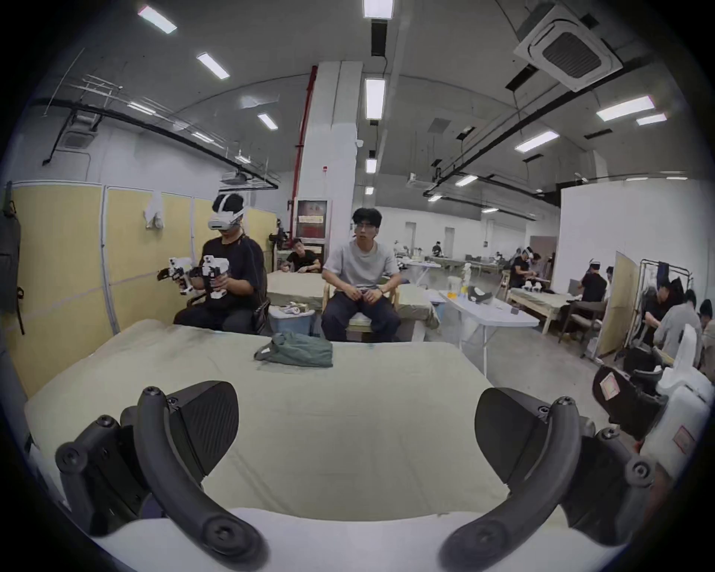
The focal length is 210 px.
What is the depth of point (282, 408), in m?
0.57
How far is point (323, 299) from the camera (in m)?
1.47
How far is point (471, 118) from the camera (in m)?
4.64
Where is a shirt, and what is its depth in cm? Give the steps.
Location: (361, 269)
Endpoints: (333, 249), (386, 274)
Size in the image = sqrt((386 - 333)^2 + (274 - 249)^2) = 59 px
Actual size ≈ 44.4 cm
Depth = focal length * actual size / size in the image = 210 * 44.4 / 59 = 158.0 cm
